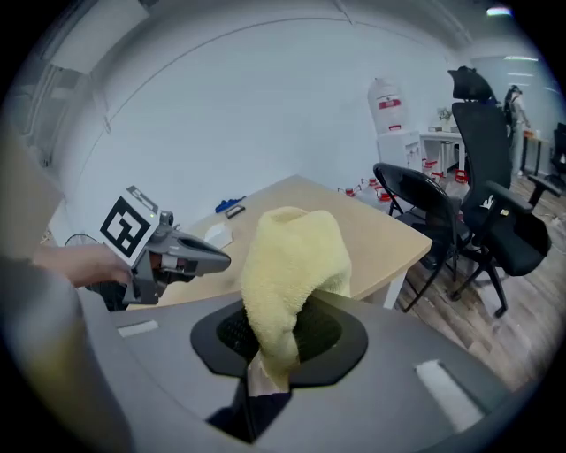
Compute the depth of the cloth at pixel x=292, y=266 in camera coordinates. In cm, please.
About 7.6 centimeters.
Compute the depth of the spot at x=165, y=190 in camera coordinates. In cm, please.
About 91.9 centimeters.
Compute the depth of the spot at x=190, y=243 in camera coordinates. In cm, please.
About 20.2 centimeters.
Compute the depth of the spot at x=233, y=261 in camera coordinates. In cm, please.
About 34.9 centimeters.
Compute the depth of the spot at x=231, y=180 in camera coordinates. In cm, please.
About 99.5 centimeters.
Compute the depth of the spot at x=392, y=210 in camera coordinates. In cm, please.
About 67.9 centimeters.
